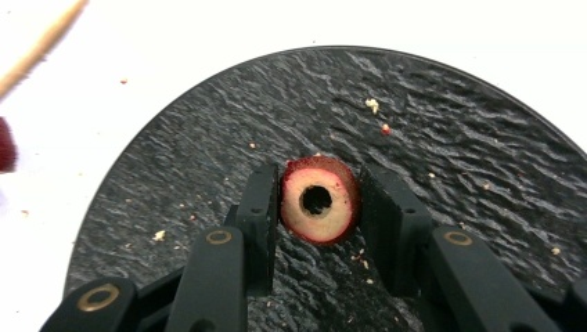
Which is nearest the camera out of point (15,242) and the plate near (449,151)?
The plate near (449,151).

Looking at this photo, is point (154,104) or point (461,202) farther from where the picture was taken?
Point (154,104).

Depth estimate for point (296,210), please. Measure in cm.
About 8.5 cm.

Distance of the plate near (449,151) relative to point (461,202)? Measure in cm.
About 1.8 cm.

distance from camera to point (50,275)? Measure in cm.
About 15.6 cm.

